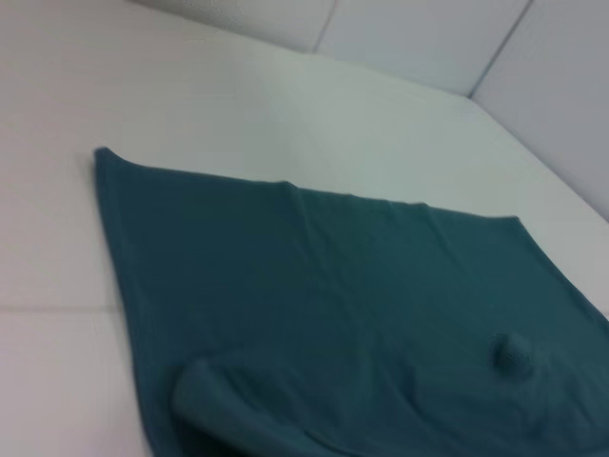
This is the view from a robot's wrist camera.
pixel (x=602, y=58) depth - 956 mm
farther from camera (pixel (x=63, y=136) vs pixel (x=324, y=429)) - pixel (x=63, y=136)
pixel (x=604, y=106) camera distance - 950 mm
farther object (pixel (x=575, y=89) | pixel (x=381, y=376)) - pixel (x=575, y=89)
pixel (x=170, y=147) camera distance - 541 mm
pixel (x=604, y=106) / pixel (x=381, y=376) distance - 759 mm
